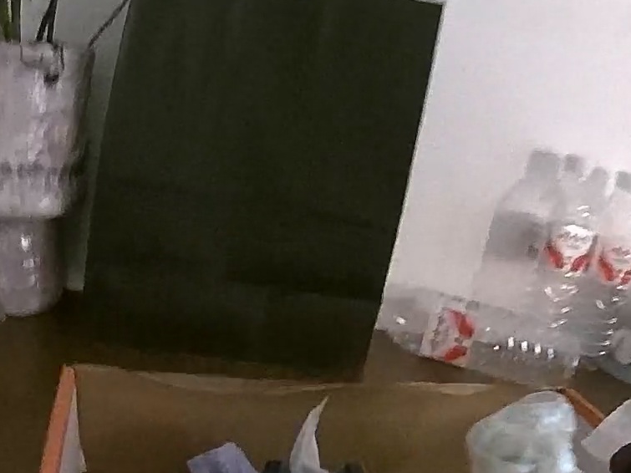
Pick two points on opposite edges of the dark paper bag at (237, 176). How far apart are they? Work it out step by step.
True span ≈ 25.3 cm
Opposite edges: (99, 150), (402, 208)
Span in the image = √((402 - 99)² + (208 - 150)²) = 309 px
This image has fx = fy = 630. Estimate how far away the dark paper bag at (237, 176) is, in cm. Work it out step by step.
Distance from the camera = focal length × true span / span in the image = 630 × 25.3 / 309 = 51.6 cm
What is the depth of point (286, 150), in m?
0.490
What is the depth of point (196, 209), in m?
0.497
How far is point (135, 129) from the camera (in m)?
0.465
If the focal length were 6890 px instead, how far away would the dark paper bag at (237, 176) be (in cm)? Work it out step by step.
Distance from the camera = focal length × true span / span in the image = 6890 × 25.3 / 309 = 564.1 cm
